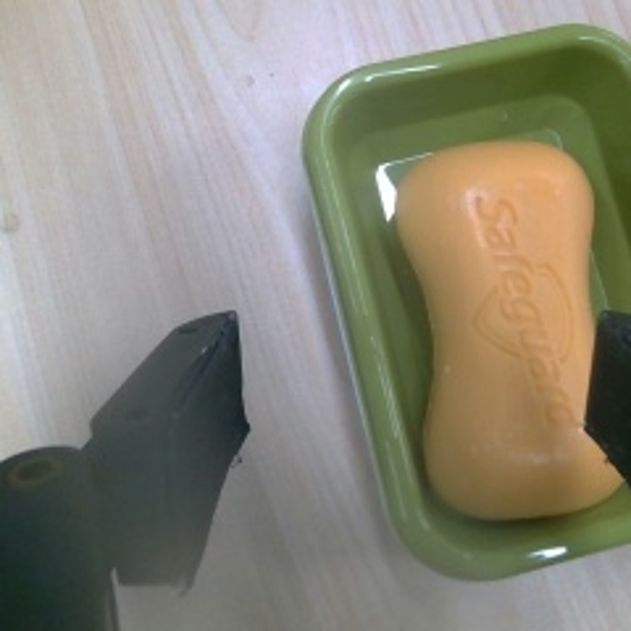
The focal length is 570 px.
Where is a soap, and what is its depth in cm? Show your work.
Pixel: (495, 316)
Opposite edges: (487, 142), (525, 516)
Apparent size = √((525 - 487)² + (516 - 142)²) = 376 px
Real size ≈ 9.0 cm
Depth = focal length × real size / apparent size = 570 × 9.0 / 376 = 13.6 cm
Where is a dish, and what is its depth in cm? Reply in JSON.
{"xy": [429, 90], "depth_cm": 15.3}
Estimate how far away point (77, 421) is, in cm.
16.4
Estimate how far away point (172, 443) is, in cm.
6.9
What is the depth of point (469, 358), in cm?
13.2
